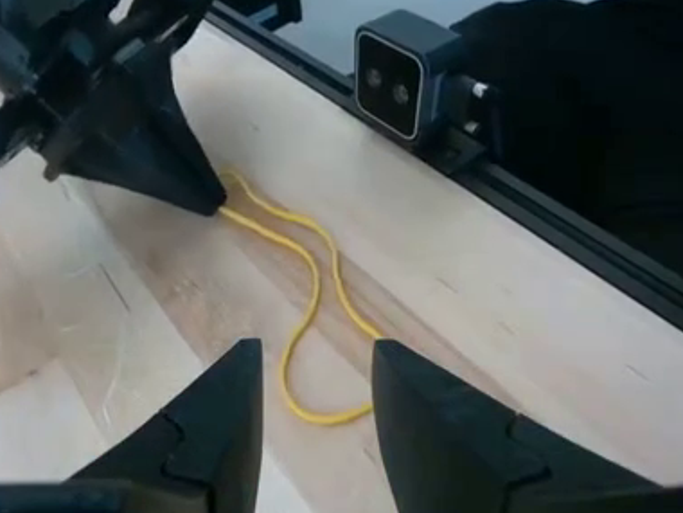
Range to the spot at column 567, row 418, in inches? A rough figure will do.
8 inches
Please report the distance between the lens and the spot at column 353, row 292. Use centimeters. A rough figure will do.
24 centimeters
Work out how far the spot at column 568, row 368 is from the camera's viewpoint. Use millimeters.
214 millimeters
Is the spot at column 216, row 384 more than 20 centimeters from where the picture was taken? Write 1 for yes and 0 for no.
0
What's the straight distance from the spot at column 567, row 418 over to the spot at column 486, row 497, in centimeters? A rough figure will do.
15 centimeters
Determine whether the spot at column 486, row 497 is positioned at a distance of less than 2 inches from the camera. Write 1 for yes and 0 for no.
0
